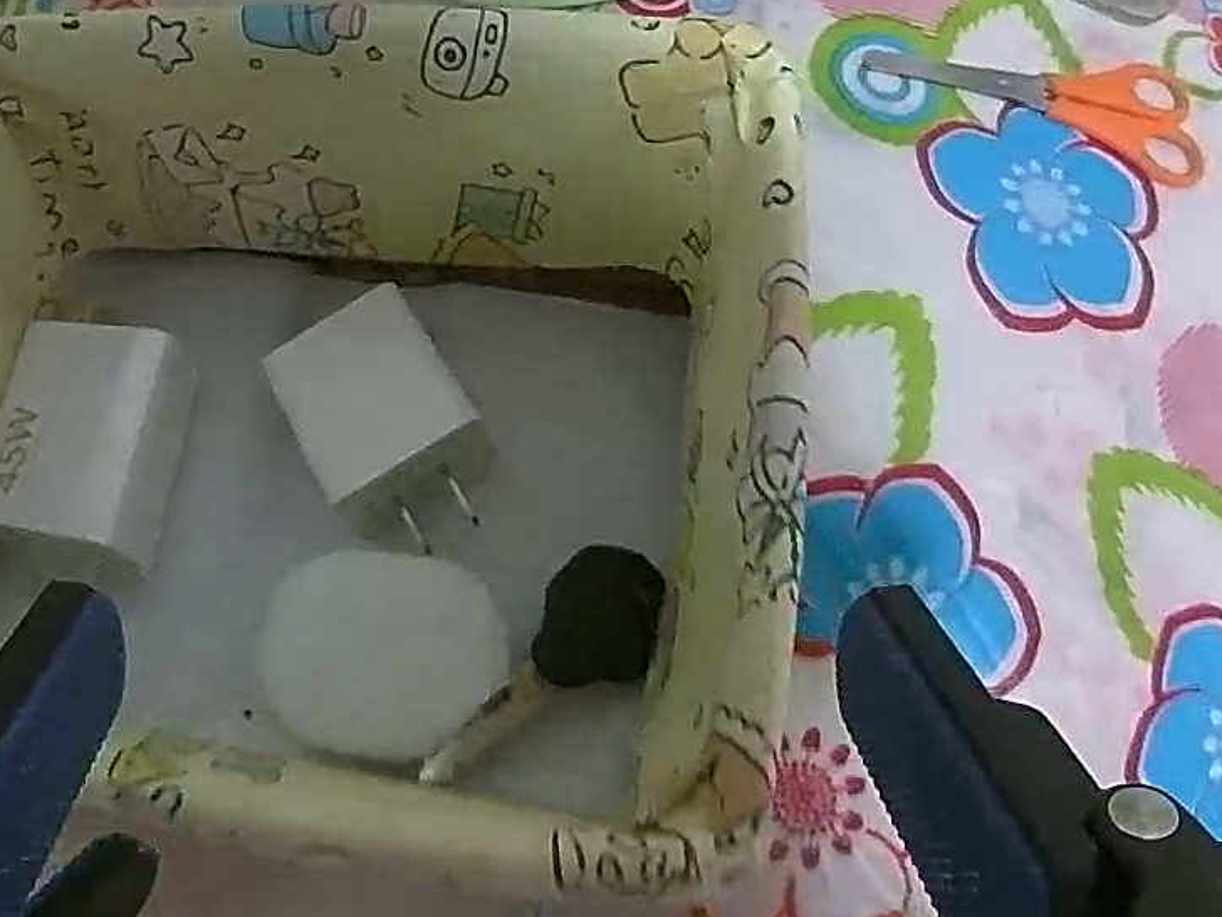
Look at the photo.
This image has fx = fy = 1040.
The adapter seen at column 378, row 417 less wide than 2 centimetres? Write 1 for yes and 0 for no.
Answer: 0
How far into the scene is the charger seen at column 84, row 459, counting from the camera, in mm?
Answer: 230
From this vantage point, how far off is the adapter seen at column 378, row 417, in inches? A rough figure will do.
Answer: 9
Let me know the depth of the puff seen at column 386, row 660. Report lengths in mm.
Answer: 210
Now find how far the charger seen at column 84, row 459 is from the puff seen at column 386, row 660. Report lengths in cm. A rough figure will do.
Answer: 9
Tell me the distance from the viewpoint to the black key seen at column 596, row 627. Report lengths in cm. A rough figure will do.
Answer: 22
